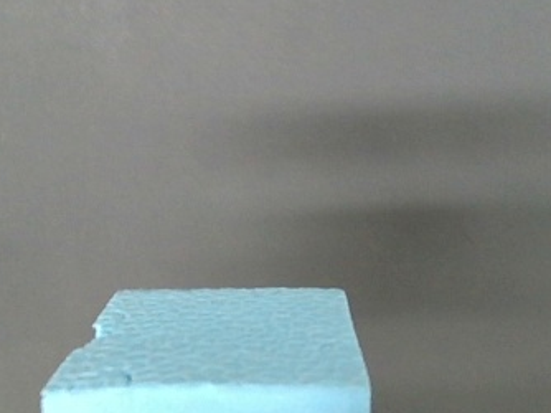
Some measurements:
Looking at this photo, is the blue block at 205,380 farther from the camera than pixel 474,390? No.
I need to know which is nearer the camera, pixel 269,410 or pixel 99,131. Pixel 269,410.
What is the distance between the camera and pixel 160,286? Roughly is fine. ~395 mm.
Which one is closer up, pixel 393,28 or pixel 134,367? Pixel 134,367.
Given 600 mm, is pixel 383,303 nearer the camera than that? Yes.
